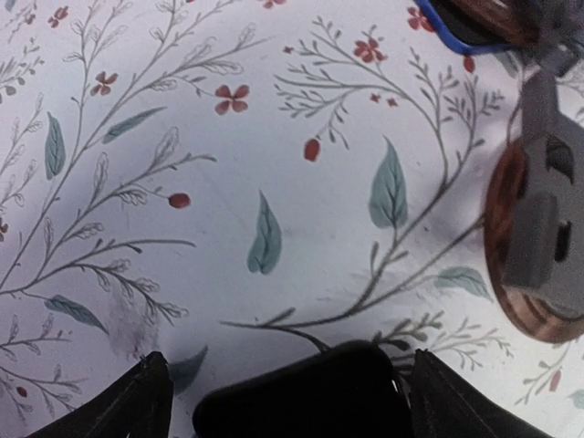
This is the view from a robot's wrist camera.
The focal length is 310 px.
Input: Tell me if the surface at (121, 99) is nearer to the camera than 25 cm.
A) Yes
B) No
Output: A
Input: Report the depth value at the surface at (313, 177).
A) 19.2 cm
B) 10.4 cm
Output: B
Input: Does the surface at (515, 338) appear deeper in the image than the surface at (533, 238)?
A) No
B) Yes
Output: B
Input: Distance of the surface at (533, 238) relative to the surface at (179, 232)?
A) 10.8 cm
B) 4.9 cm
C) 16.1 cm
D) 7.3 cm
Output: A
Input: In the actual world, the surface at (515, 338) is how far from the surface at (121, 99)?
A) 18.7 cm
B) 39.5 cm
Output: A
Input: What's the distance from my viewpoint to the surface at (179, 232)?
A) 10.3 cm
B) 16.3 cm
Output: A
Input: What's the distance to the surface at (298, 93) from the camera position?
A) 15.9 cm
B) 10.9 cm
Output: B
